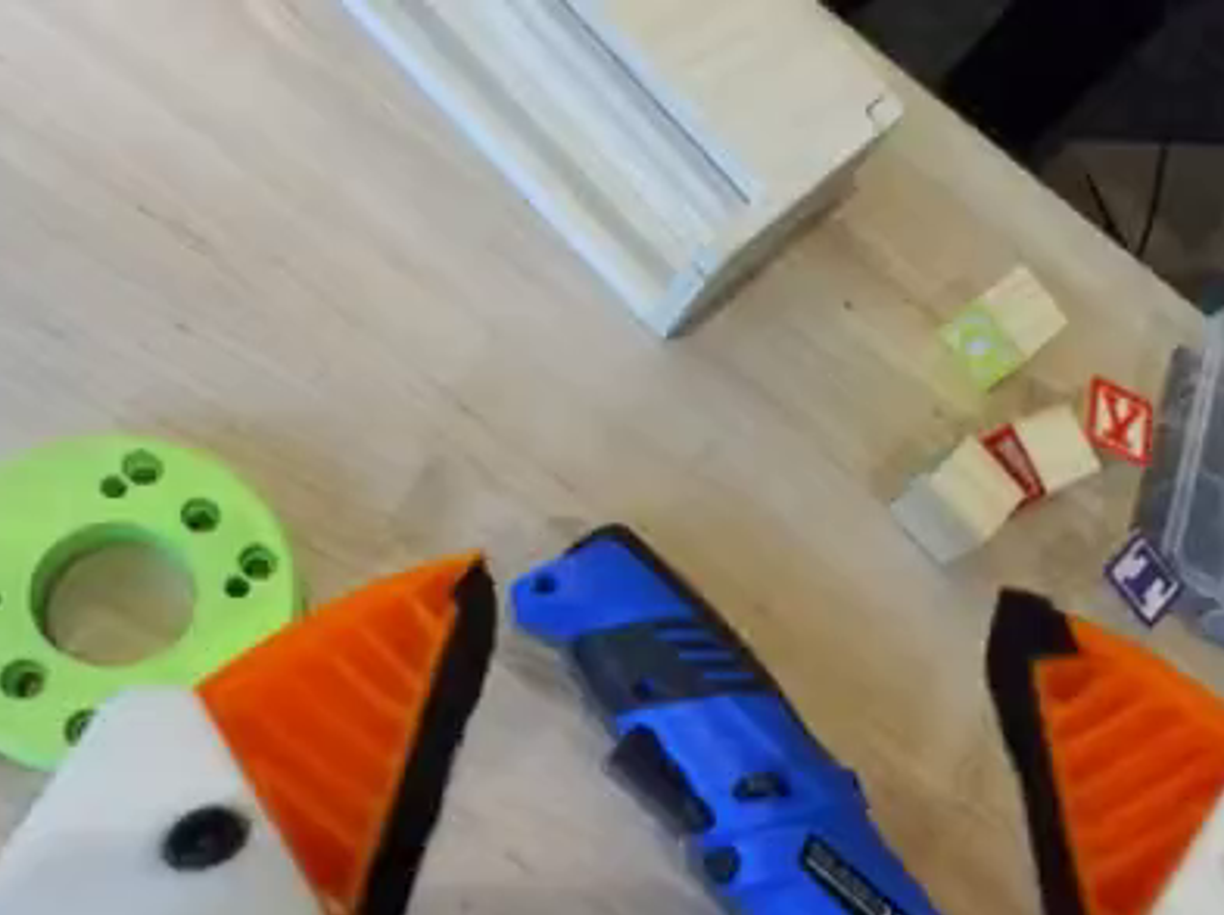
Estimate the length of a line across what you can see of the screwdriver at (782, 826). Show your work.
Physical size ≈ 5.1 cm
Opposite edges: (710, 882), (851, 775)
Size in pixels = √((851 - 710)² + (882 - 775)²) = 177 px
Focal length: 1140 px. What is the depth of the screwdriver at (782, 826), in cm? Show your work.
Distance from the camera = focal length · physical size / size in pixels = 1140 · 5.1 / 177 = 32.8 cm
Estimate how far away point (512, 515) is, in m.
0.357
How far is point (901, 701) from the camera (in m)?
0.393
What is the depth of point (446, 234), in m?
0.378
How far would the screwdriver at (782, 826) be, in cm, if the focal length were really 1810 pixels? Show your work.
Distance from the camera = focal length · physical size / size in pixels = 1810 · 5.1 / 177 = 52.2 cm
